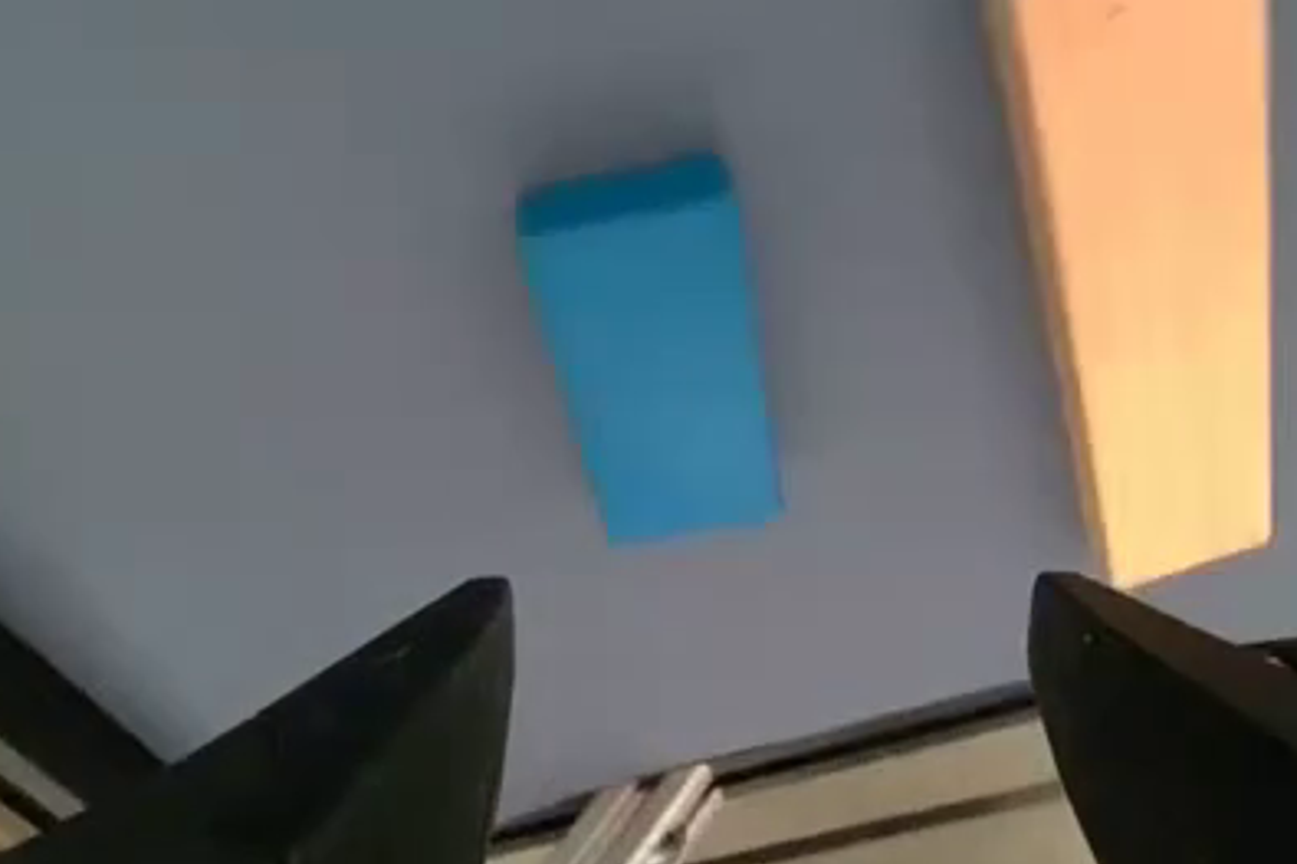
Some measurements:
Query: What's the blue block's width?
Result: 2.7 centimeters
